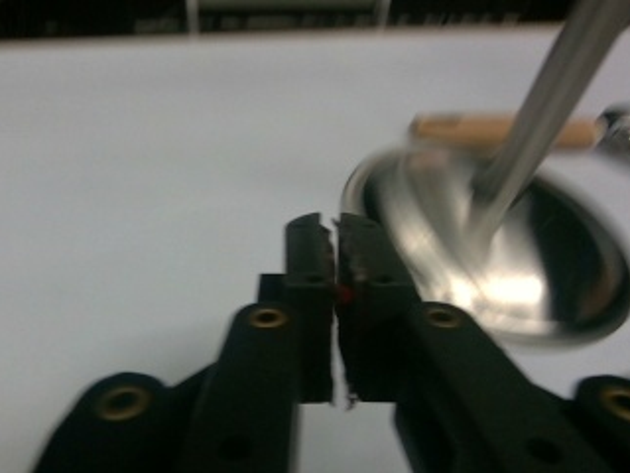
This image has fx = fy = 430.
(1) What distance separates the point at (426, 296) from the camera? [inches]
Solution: Around 7.4 in
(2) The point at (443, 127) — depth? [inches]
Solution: Around 11.2 in
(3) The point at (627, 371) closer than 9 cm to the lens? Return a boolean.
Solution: False
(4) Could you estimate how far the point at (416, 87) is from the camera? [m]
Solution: Around 0.341 m
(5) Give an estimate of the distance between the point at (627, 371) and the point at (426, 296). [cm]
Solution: Around 8.3 cm
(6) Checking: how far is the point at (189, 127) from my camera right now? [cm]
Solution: Around 26.4 cm
